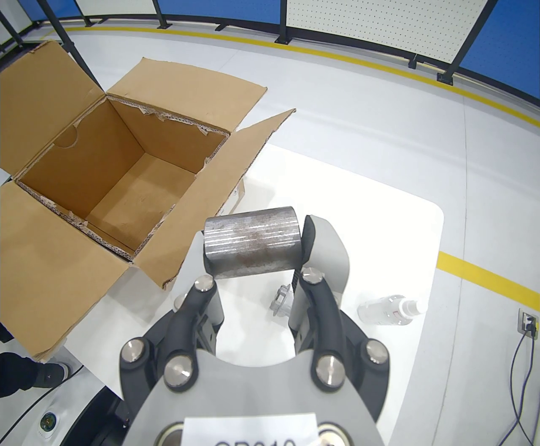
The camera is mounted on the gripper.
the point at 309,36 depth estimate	1787 mm
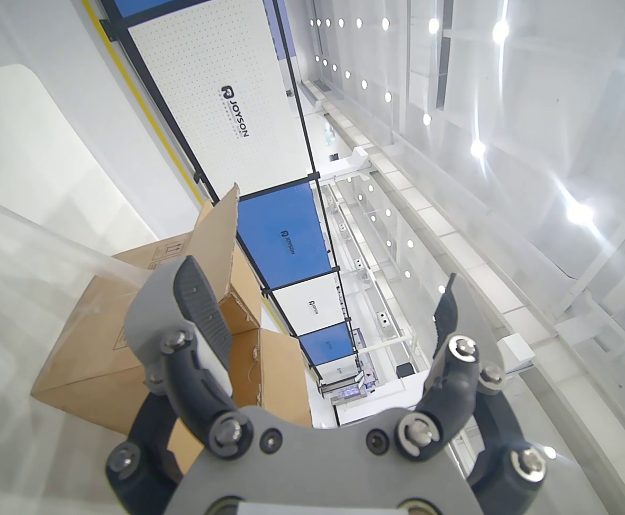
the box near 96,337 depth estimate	308 mm
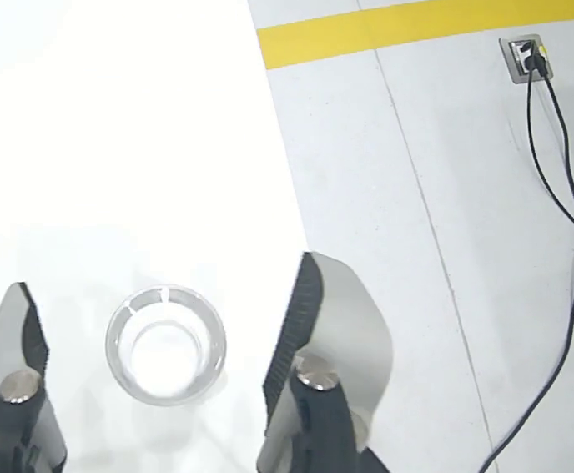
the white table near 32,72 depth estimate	203 mm
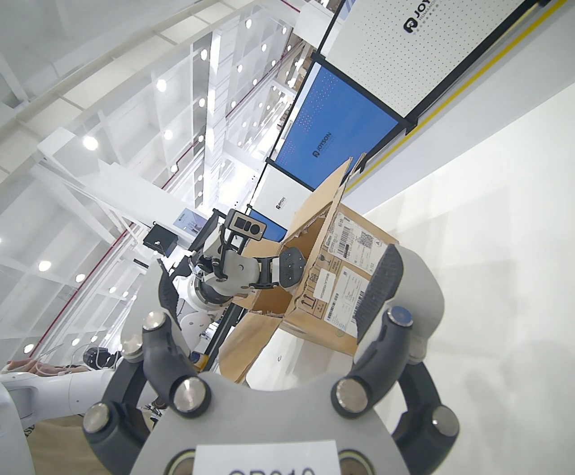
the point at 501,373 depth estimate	188 mm
